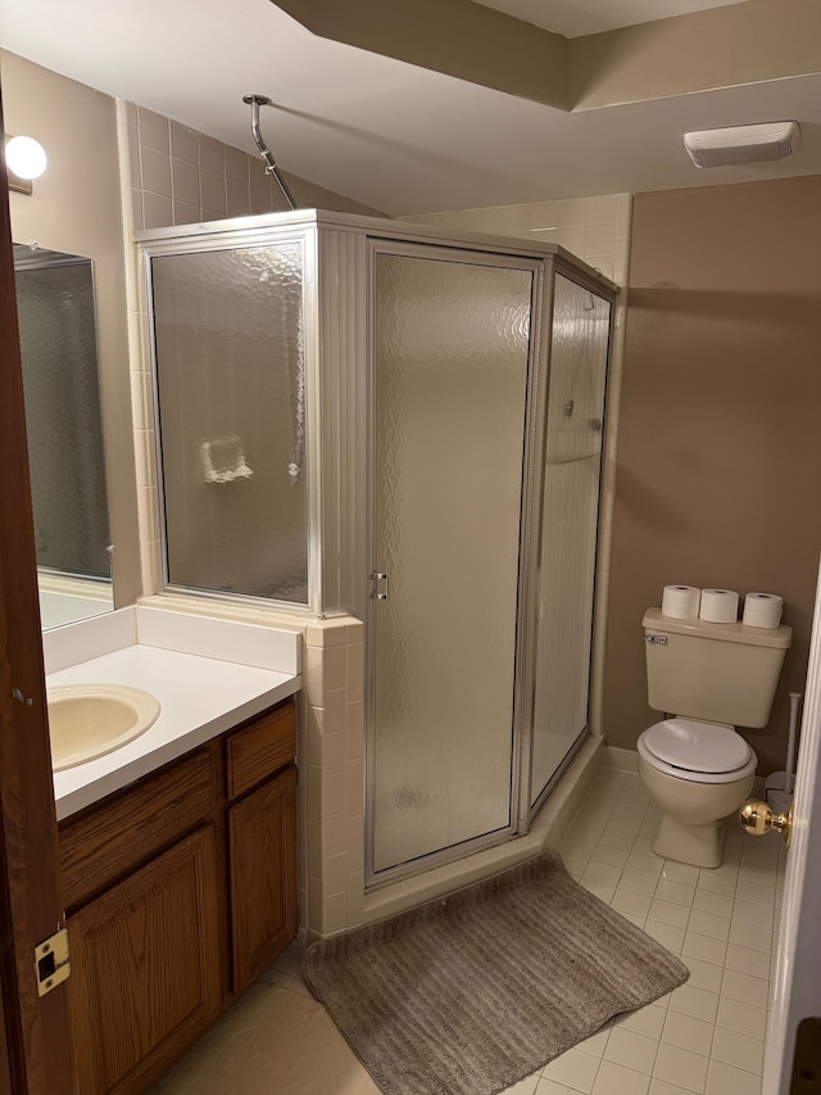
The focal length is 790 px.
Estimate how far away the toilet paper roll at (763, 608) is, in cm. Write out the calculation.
Edges: (742, 611), (783, 611)
Real size ≈ 14.2 cm
Size in the image = 783 - 742 = 41 px
Distance from the camera = focal length × real size / size in the image = 790 × 14.2 / 41 = 273.6 cm
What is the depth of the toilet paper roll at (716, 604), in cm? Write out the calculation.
Edges: (699, 606), (739, 606)
Real size ≈ 14.0 cm
Size in the image = 739 - 699 = 40 px
Distance from the camera = focal length × real size / size in the image = 790 × 14.0 / 40 = 276.5 cm
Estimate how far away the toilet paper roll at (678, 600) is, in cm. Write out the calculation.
Edges: (661, 603), (700, 603)
Real size ≈ 13.9 cm
Size in the image = 700 - 661 = 39 px
Distance from the camera = focal length × real size / size in the image = 790 × 13.9 / 39 = 281.6 cm
